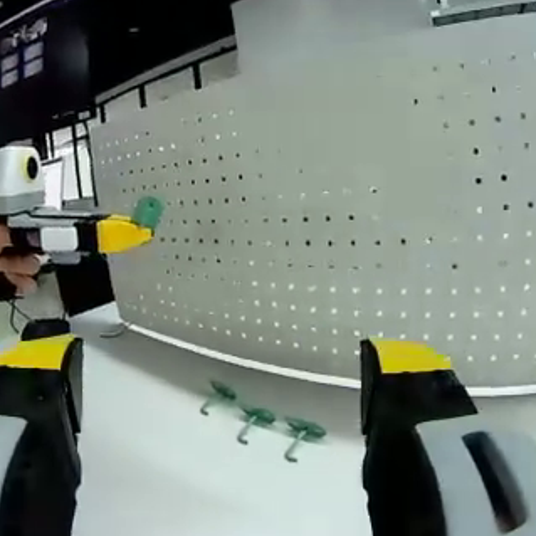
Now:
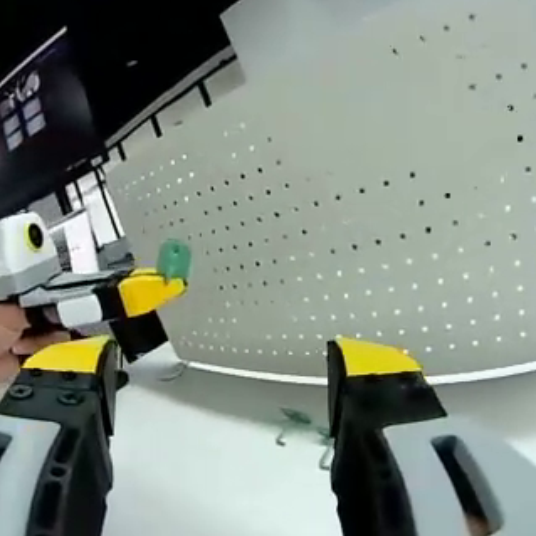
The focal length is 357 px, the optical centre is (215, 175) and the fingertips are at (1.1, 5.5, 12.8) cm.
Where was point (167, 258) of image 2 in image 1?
[142, 210]
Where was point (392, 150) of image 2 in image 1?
[361, 163]
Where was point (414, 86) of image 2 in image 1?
[394, 112]
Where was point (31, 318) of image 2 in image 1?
[14, 238]
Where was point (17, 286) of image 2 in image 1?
[7, 208]
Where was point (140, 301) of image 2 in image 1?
[112, 241]
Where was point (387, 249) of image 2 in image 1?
[337, 252]
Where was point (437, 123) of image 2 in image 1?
[407, 150]
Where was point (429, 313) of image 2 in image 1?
[363, 318]
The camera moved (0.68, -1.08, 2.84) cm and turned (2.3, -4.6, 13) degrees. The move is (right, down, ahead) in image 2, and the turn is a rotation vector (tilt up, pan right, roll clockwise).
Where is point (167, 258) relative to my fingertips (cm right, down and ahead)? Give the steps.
Match in image 1: (142, 210)
Lens distortion: too large to triangulate
Estimated depth ≈ 26.5 cm
Right of the camera = (x − centre x) × depth / focal length = (167 − 215) × 26.5 / 357 = -3.6 cm
Down from the camera = (y − centre y) × depth / focal length = (258 − 175) × 26.5 / 357 = 6.2 cm
Offset = (right, down, depth) − fingertips = (-3.6, 6.2, 26.5) − (1.1, 5.5, 12.8) = (-4.7, 0.7, 13.7) cm
Would the fingertips close on that exact spot? no
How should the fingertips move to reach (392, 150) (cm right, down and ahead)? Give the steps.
Match in image 1: (361, 163)
Lens distortion: large, but it has little effect on this depth
With the camera's turn undone = (361, 163) rotated by (-2.3, 4.6, -13) degrees = (390, 140)
Parallax in y = 140 − 150 = -10 px
Pixels from centre = 140 − 175 = -35 px
Depth = (focal length × move down − pixels from centre × move ahead) / parallax = (357 × (-1.08) − (-35) × 2.84) / (-10) = (-385.56 − (-99.4)) / (-10) = -286.16 / (-10) = 28.6 cm
Right of the camera ≈ 15.6 cm
Down from the camera ≈ -2.3 cm
Offset = (right, down, depth) − fingertips = (15.6, -2.3, 28.6) − (1.1, 5.5, 12.8) = (14.5, -7.8, 15.8) cm
Would the fingertips close on that exact spot? no
